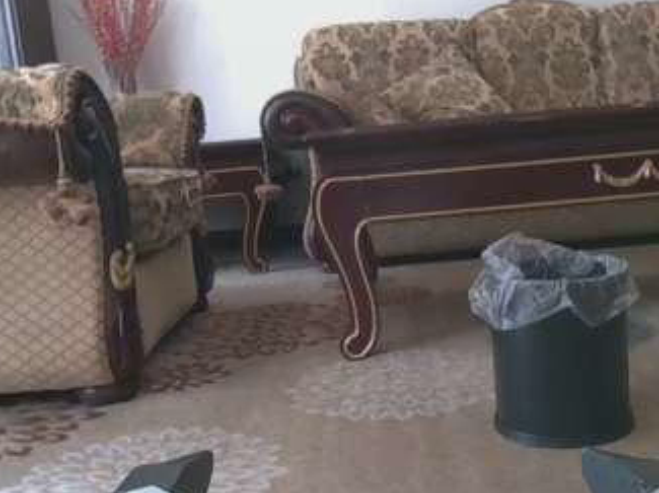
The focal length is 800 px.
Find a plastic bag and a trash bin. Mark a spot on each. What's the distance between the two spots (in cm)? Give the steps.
Plastic bag: at (514, 280), depth ≈ 122.2 cm
Trash bin: at (554, 303), depth ≈ 117.6 cm
Gap in the image plane ≈ 6.0 cm
Depth gap = 122.2 - 117.6 = 4.6 cm
Distance = √(gap in the image plane² + depth gap²) = √(6.0² + 4.6²) = 7.6 cm
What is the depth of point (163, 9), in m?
3.696
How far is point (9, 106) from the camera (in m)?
1.379
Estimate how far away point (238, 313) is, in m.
2.392
